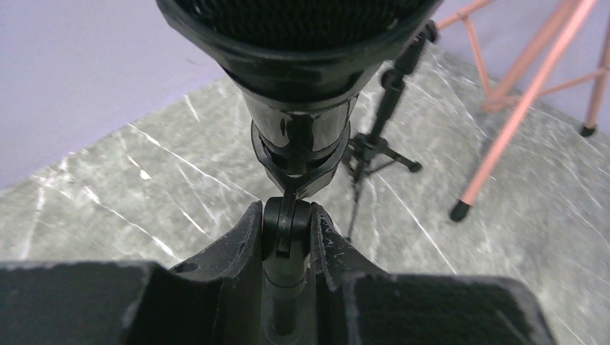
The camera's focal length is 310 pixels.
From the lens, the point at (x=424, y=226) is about 387 millimeters away.
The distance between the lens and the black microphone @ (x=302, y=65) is 59 millimeters.
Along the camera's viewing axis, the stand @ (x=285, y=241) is 101 millimeters out.
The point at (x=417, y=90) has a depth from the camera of 553 millimeters.
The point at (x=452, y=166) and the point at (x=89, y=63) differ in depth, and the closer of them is the point at (x=89, y=63).
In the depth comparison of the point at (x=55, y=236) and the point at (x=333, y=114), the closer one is the point at (x=333, y=114).
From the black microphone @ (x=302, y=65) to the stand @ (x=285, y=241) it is 60 millimeters.
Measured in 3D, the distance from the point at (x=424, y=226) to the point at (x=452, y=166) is 122 millimeters.
